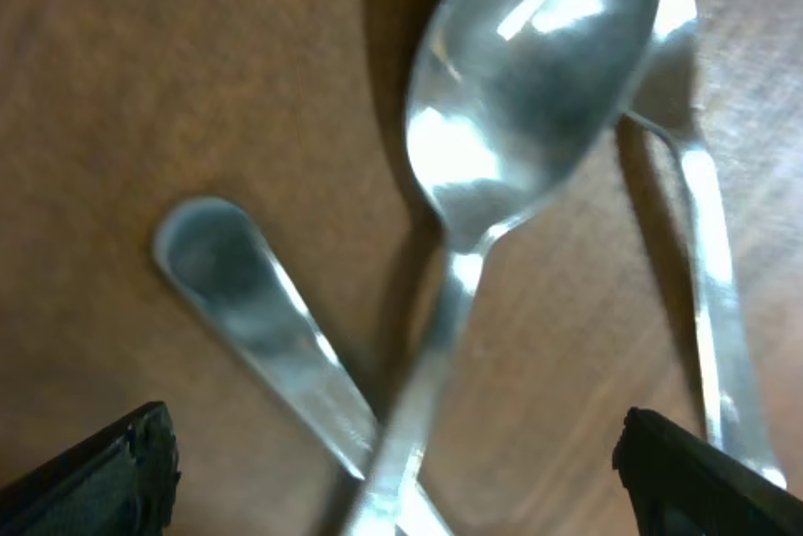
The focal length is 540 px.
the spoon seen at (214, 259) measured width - 2 centimetres.
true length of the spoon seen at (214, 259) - 7 centimetres.
